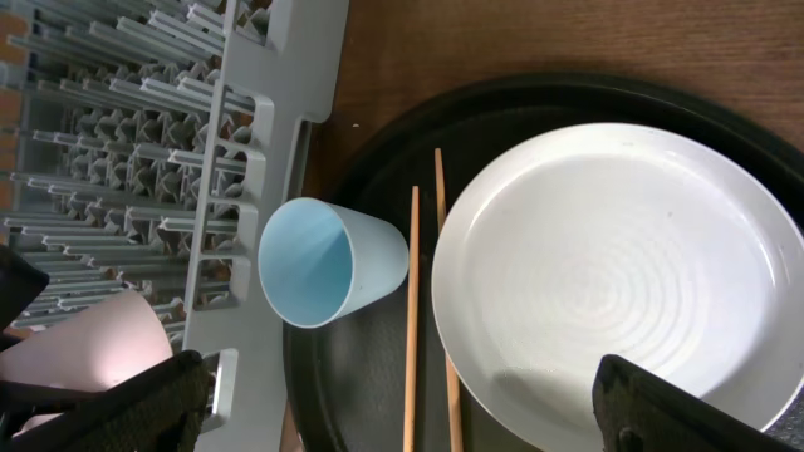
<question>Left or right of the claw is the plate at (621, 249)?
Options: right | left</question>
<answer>right</answer>
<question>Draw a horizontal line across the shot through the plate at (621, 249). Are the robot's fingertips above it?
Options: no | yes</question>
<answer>no</answer>
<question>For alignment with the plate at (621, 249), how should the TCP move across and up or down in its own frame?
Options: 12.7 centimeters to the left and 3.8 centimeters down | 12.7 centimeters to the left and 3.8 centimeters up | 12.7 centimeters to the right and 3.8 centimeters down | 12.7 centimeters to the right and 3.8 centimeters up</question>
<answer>12.7 centimeters to the right and 3.8 centimeters down</answer>
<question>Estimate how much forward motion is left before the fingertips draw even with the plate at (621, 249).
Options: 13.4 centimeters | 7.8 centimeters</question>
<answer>13.4 centimeters</answer>
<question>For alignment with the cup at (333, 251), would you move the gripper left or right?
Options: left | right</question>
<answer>left</answer>
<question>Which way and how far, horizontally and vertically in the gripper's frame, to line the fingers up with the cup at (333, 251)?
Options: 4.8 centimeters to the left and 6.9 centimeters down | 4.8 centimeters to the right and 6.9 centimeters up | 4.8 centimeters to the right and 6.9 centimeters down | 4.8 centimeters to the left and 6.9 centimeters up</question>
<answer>4.8 centimeters to the left and 6.9 centimeters down</answer>
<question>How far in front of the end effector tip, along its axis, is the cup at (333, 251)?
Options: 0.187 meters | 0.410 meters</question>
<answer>0.187 meters</answer>
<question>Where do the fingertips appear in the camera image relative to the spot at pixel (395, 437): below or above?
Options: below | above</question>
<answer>above</answer>
